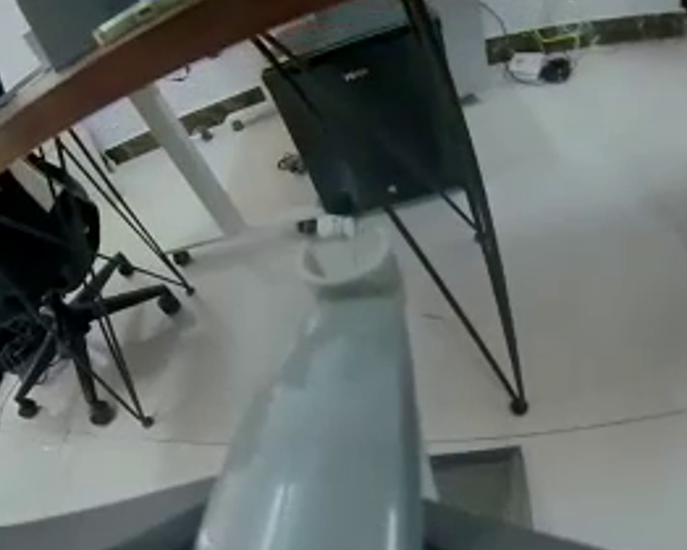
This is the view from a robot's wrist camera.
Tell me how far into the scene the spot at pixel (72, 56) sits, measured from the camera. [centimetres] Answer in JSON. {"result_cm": 25.6}
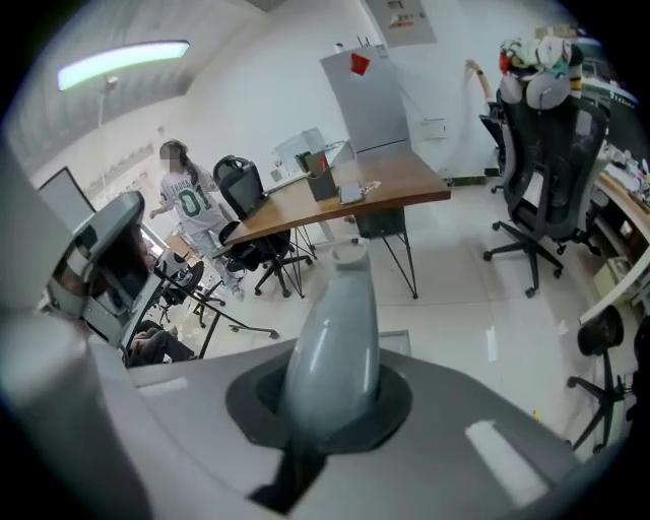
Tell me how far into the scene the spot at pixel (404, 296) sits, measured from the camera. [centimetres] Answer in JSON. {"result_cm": 94.4}
